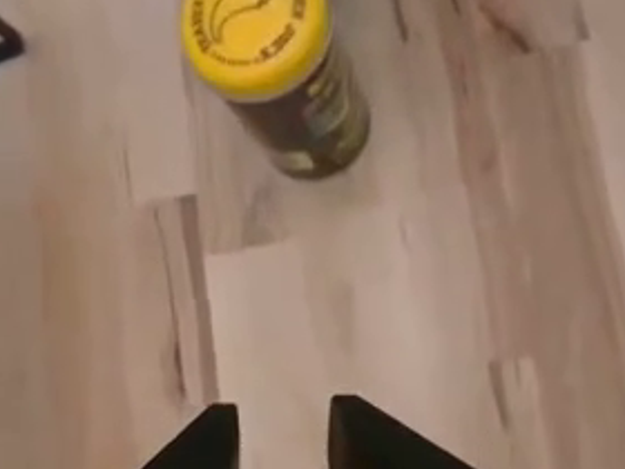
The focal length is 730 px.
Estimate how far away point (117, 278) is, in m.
0.35
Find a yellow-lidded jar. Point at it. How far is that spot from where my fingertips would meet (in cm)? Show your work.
Where the fingertips would meet: pixel (285, 442), depth ~ 11.0 cm
Yellow-lidded jar: pixel (260, 43), depth ~ 22.5 cm
Ahead = object depth - fingertip depth = 22.5 - 11.0 = 11.5 cm
Right of the fingertips ~ 0.3 cm
Down from the fingertips ~ -10.4 cm
Total distance = sqrt(ahead**2 + right**2 + down**2) = sqrt(11.5**2 + 0.3**2 + (-10.4)**2) = 15.5 cm
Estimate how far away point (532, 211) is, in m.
0.30
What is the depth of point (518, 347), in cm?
29.2
